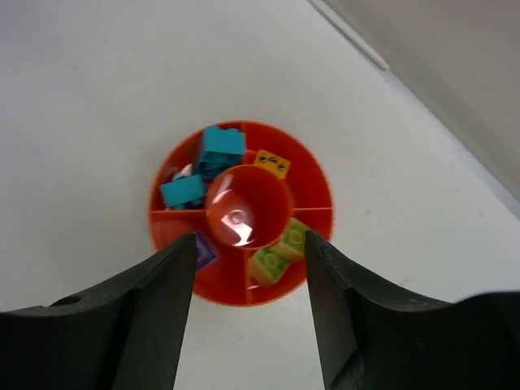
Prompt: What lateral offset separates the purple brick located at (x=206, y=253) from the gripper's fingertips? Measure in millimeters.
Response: About 40 mm left, I think.

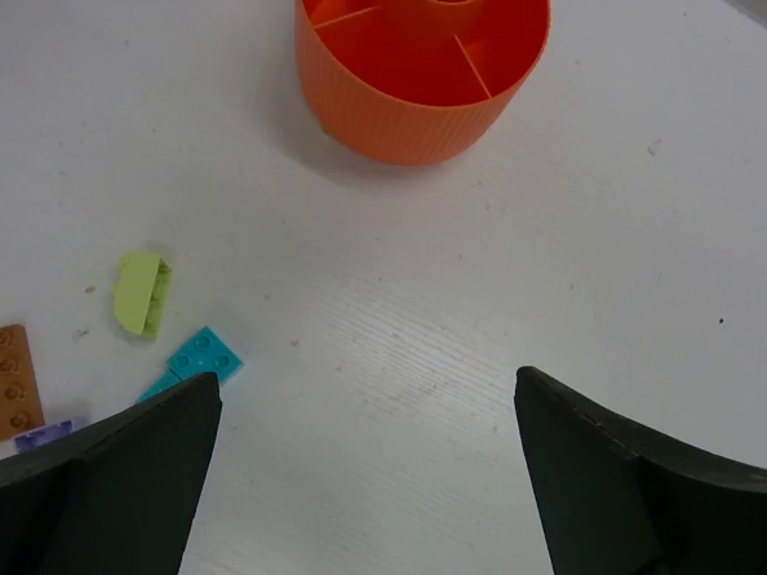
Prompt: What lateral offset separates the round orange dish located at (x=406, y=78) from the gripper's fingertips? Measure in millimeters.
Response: About 19 mm right, I think.

